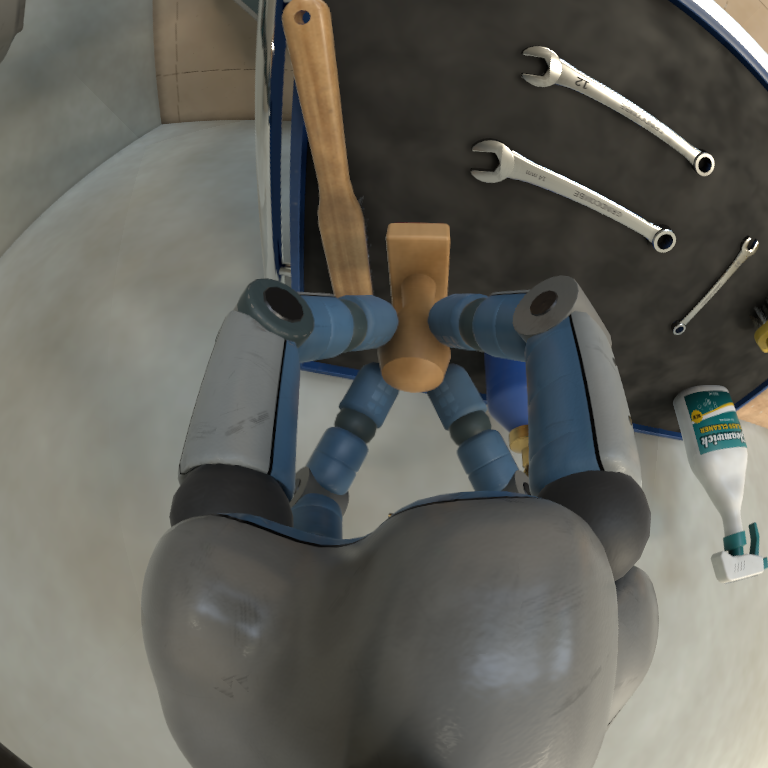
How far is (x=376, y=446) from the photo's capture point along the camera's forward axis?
38.4 centimetres

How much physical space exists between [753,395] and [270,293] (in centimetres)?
65.8

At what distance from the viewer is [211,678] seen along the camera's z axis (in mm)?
29

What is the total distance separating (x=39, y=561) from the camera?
22.5 cm

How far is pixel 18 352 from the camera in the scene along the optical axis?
34.6 cm

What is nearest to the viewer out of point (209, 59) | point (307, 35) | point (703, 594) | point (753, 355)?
point (307, 35)

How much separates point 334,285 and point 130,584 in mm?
356

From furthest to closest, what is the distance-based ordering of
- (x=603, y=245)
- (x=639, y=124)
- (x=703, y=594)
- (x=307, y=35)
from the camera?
(x=703, y=594) > (x=603, y=245) > (x=639, y=124) > (x=307, y=35)

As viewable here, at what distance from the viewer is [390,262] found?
0.165 metres

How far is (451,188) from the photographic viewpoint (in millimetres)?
219

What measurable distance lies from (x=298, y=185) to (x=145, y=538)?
0.359 metres

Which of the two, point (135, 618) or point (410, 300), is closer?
point (410, 300)

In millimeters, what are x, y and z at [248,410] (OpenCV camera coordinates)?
(-25, 5, 61)

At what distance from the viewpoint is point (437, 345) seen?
0.140 meters

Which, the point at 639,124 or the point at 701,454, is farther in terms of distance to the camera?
the point at 701,454

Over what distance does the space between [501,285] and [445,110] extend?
0.157m

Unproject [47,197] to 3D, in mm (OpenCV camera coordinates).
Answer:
(-902, -500, 534)

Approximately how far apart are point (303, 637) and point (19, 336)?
2.289 feet

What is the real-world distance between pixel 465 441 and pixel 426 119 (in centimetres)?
19.5

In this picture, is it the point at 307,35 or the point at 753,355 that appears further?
the point at 753,355

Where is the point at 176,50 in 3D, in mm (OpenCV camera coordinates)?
(-695, -1117, 643)

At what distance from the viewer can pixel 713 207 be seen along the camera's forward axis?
0.550ft

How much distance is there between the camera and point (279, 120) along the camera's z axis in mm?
239
